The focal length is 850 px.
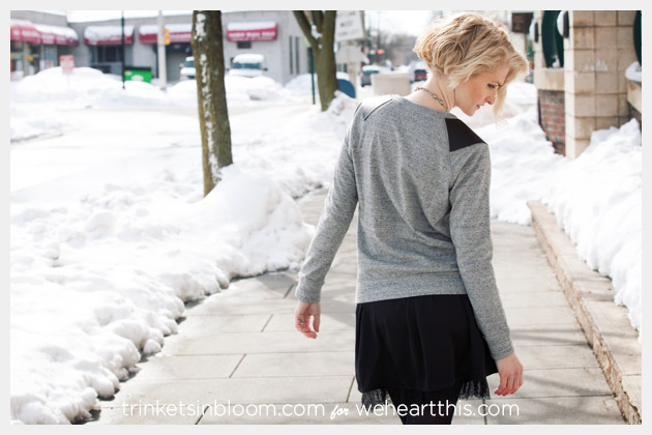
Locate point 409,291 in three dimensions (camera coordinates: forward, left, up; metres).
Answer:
(2.50, -0.24, -0.22)

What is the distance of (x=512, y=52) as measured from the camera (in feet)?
7.97

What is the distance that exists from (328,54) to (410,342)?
1948cm

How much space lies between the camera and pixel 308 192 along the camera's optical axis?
484 inches

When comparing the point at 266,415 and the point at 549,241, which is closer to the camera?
the point at 266,415

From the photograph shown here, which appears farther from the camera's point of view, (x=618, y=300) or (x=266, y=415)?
(x=618, y=300)

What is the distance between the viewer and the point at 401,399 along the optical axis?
2.65 metres

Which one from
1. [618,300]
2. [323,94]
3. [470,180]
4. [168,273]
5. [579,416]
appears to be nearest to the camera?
[470,180]

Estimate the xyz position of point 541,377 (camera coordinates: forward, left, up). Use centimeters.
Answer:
(461, -117, -86)

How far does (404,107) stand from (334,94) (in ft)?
64.0

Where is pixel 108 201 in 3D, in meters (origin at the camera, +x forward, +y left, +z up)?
(9.29, 2.37, 0.17)

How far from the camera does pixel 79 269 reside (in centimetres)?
634

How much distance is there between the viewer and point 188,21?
5931 cm

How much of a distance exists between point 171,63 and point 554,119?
52360 mm

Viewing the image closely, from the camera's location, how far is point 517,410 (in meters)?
4.14

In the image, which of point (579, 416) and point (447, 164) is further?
point (579, 416)

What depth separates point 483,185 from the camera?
2420 mm

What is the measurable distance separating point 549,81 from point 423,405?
9.95m

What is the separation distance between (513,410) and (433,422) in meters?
1.71

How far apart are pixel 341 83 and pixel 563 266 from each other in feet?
61.3

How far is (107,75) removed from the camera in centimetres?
5462

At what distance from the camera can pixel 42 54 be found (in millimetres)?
56094

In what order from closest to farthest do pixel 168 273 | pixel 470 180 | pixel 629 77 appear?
1. pixel 470 180
2. pixel 168 273
3. pixel 629 77
